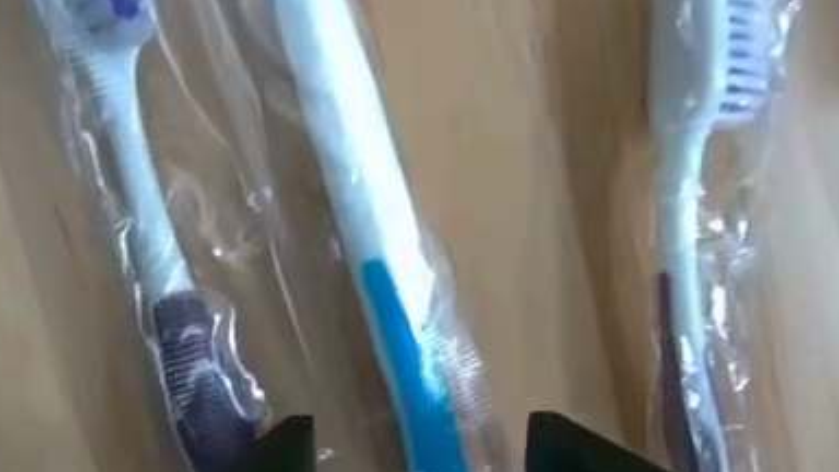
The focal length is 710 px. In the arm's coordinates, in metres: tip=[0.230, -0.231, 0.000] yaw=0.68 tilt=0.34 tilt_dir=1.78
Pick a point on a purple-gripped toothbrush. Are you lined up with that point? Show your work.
Purple-gripped toothbrush: at (151, 208)
Spot straight below the gripper: (415, 423)
Offset right in the picture ≈ -0.043 m
Offset up in the picture ≈ 0.035 m
Picture right, in the arm's axes = (cos(yaw), sin(yaw)) = (cos(0.68), sin(0.68)) = (0.778, 0.629)
Picture up, in the arm's axes = (-sin(yaw), cos(yaw)) = (-0.629, 0.778)
Move = offset right * picture right + offset up * picture up = -0.043 * (0.778, 0.629) + 0.035 * (-0.629, 0.778) = (-0.055, 0.000) m
New position = tip + move = (0.230, -0.231) + (-0.055, 0.000) = (0.175, -0.231) m
Length of the move = sqrt((-0.055)^2 + 0.000^2) = 0.055 m
Lined up (within 0.02 m)? 0.055 >= 0.02, so no
